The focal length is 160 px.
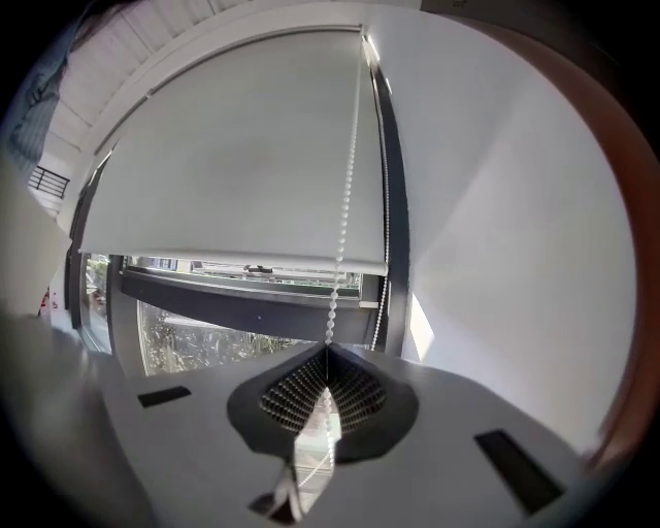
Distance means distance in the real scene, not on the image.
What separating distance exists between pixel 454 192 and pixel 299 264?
0.239m

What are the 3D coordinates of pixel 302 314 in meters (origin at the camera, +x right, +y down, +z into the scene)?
(-0.051, 0.092, 0.274)

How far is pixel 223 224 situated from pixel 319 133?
28.7cm

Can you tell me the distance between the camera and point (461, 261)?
127 millimetres

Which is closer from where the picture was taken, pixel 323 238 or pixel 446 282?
pixel 446 282

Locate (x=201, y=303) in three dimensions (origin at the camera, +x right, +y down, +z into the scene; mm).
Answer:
(-284, 89, 281)

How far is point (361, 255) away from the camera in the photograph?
26.8cm

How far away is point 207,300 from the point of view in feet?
0.918

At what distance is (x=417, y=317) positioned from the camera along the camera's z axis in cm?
20.0

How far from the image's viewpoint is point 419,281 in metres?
0.206

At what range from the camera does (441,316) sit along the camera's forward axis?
0.148m

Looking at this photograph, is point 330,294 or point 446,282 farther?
point 330,294

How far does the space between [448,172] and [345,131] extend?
0.272m

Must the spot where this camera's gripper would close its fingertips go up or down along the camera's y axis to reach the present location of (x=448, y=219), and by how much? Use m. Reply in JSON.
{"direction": "up", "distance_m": 0.103}

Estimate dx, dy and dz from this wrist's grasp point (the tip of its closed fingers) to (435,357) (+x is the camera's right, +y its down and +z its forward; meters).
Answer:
(0.127, 0.055, 0.036)

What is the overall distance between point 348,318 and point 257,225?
0.239 metres

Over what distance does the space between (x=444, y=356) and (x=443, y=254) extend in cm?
11.3

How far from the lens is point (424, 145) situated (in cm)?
18.1

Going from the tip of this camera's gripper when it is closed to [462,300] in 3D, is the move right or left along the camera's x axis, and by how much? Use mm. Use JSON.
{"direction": "right", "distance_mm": 133}

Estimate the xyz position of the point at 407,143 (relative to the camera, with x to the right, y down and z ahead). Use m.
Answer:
(0.145, -0.226, 0.234)

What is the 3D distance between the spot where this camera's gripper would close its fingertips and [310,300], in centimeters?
16.4

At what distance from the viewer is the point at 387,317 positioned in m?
0.239

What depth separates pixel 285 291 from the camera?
0.278 meters

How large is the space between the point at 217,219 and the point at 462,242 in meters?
0.392

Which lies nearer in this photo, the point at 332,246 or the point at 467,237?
the point at 467,237
